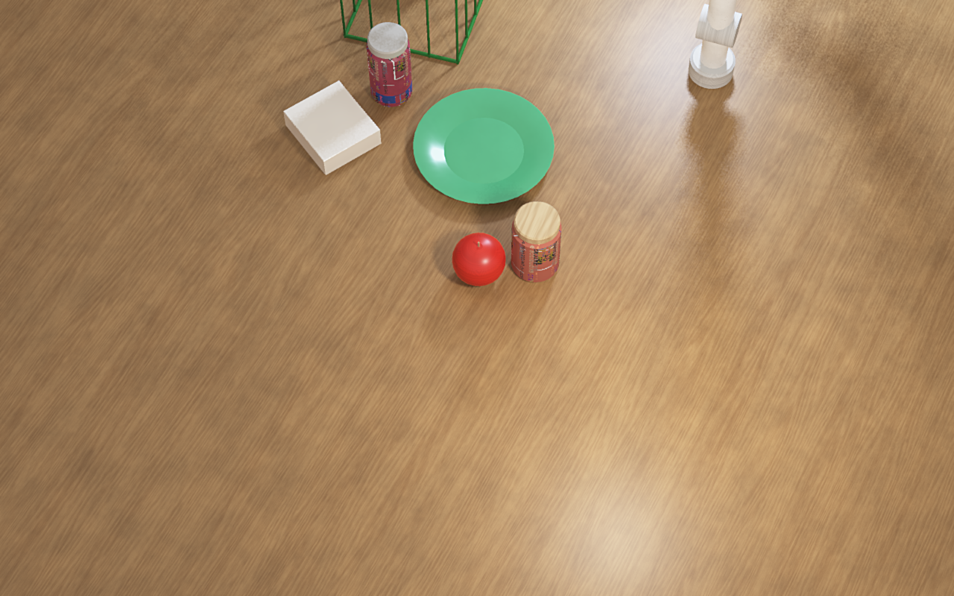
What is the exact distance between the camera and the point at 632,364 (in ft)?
7.92

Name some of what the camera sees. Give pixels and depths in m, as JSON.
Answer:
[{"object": "jar", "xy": [389, 64], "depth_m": 2.540}]

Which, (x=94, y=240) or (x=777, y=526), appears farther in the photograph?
(x=94, y=240)

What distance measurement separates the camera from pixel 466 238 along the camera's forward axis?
2.45m

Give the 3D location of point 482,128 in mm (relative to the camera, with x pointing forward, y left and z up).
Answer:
(2611, -8, 254)

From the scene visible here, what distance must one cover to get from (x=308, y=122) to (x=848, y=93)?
2.683ft

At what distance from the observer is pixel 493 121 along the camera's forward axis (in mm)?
2617

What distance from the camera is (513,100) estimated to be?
262.2cm

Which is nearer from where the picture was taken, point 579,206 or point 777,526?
point 777,526

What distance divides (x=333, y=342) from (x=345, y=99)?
39.5 cm

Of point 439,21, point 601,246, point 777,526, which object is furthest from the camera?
point 439,21

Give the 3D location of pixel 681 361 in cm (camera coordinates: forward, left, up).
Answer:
(241.5, -28.3, -8.8)

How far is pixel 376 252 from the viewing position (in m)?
2.51

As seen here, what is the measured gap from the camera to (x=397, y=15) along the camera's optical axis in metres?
2.62

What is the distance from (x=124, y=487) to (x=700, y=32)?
1.05 meters

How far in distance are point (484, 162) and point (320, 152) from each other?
242mm

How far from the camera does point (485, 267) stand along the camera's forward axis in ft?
7.96

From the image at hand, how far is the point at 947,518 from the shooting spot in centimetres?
229.6
